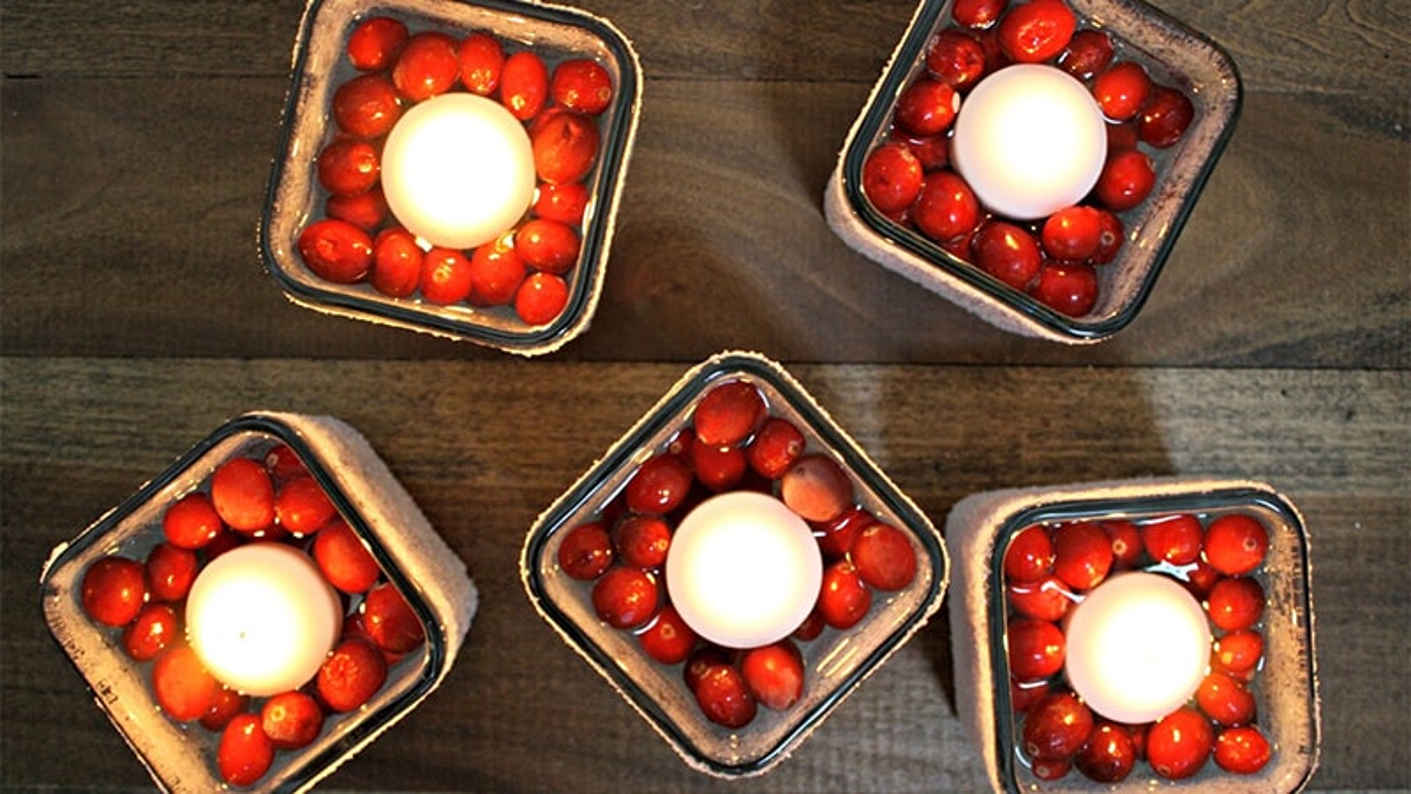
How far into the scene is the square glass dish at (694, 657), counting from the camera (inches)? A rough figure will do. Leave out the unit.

17

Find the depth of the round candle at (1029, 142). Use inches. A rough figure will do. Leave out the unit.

17

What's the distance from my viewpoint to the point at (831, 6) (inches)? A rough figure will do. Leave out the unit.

19

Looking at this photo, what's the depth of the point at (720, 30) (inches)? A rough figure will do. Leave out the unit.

19

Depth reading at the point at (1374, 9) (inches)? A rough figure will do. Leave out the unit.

19

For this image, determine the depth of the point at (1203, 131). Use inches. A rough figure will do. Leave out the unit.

17

